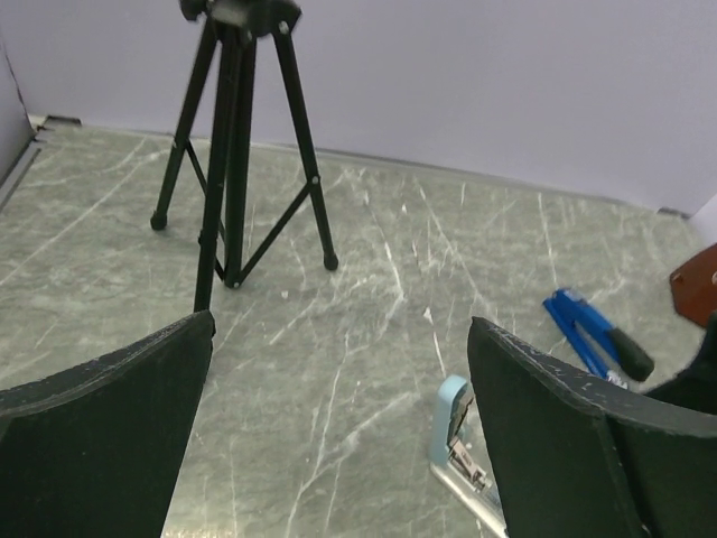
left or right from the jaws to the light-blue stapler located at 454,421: right
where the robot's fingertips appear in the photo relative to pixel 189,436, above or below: above
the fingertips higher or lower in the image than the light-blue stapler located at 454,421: higher
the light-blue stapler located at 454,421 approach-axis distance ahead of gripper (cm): 5.8
